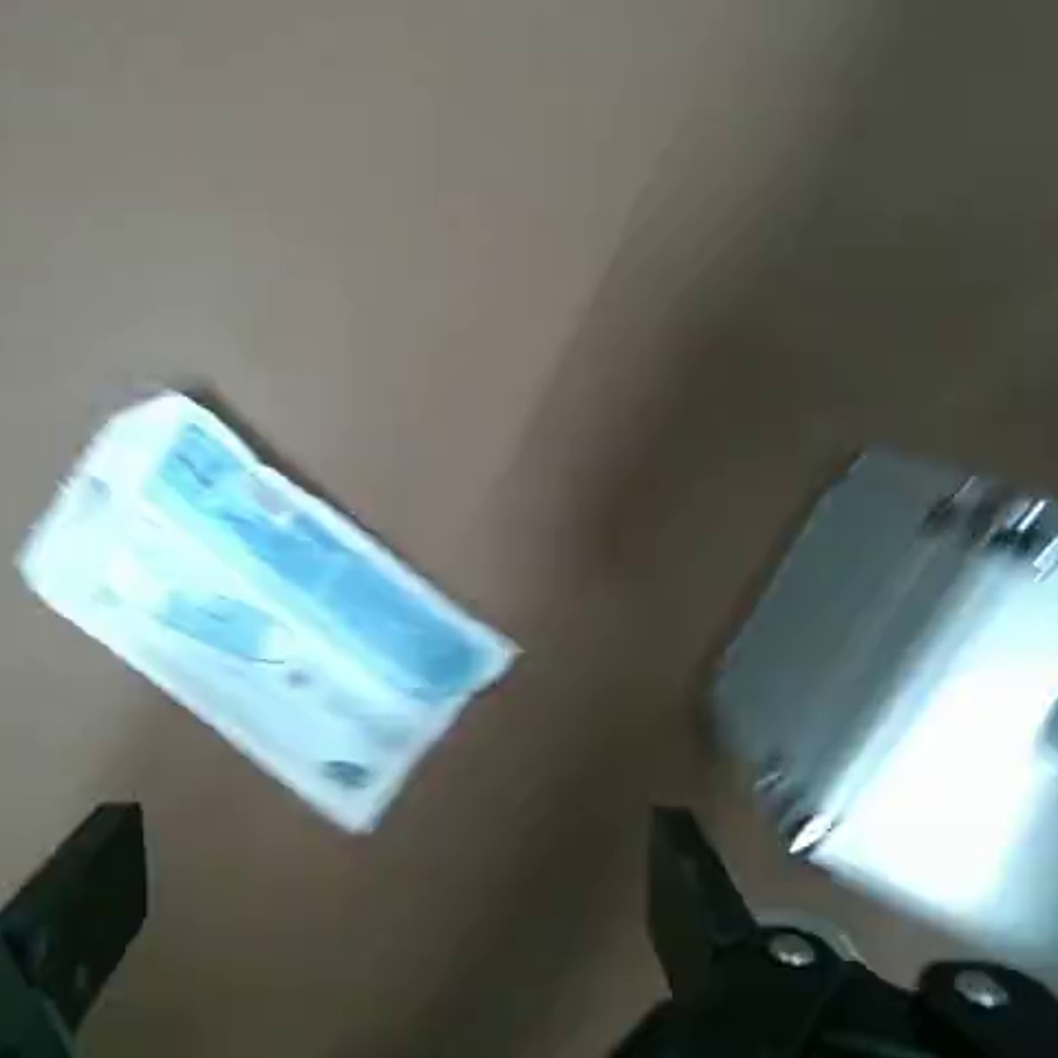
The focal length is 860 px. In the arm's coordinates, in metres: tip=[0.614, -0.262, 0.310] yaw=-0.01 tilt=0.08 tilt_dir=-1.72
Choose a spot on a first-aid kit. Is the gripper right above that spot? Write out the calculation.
First-aid kit: pixel (940, 706)
Where the gripper would land: (447, 518)
Offset right in the picture ≈ 0.184 m
Offset up in the picture ≈ -0.042 m
Picture right, in the arm's axes = (cos(yaw), sin(yaw)) = (cos(-0.01), sin(-0.01)) = (1.000, -0.010)
Picture up, in the arm's axes = (-sin(yaw), cos(yaw)) = (0.010, 1.000)
Move = offset right × picture right + offset up × picture up = 0.184 × (1.000, -0.010) + (-0.042) × (0.010, 1.000) = (0.184, -0.044) m
Target = tip + move = (0.614, -0.262) + (0.184, -0.044) = (0.798, -0.306) m
Length of the move = √(0.184² + (-0.044)²) = 0.189 m
Lined up (within 0.02 m)? 0.189 ≥ 0.02, so no
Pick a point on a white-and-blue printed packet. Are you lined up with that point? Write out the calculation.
White-and-blue printed packet: pixel (267, 607)
Where the gripper would land: (447, 518)
Offset right in the picture ≈ -0.098 m
Offset up in the picture ≈ -0.046 m
Picture right, in the arm's axes = (cos(yaw), sin(yaw)) = (cos(-0.01), sin(-0.01)) = (1.000, -0.010)
Picture up, in the arm's axes = (-sin(yaw), cos(yaw)) = (0.010, 1.000)
Move = offset right × picture right + offset up × picture up = -0.098 × (1.000, -0.010) + (-0.046) × (0.010, 1.000) = (-0.098, -0.045) m
Target = tip + move = (0.614, -0.262) + (-0.098, -0.045) = (0.516, -0.307) m
Length of the move = √((-0.098)² + (-0.045)²) = 0.108 m
Lined up (within 0.02 m)? 0.108 ≥ 0.02, so no
